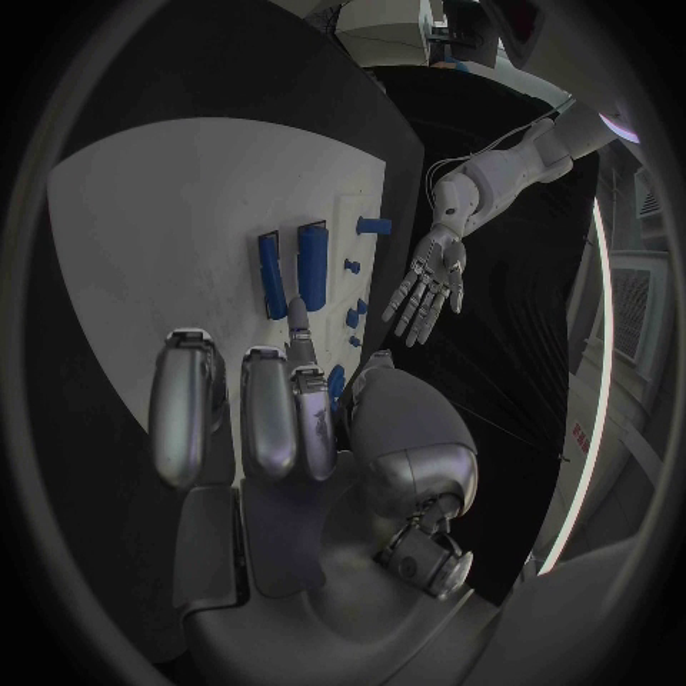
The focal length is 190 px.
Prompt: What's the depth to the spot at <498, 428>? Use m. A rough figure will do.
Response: About 0.72 meters from the camera.

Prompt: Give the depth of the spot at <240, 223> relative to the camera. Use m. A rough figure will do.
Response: The depth is 0.13 meters.

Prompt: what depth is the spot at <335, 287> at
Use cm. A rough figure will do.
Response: The camera is 28 centimeters from the spot at <335, 287>.

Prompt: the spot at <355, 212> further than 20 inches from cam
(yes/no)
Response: no

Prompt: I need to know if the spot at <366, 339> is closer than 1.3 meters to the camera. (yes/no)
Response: yes

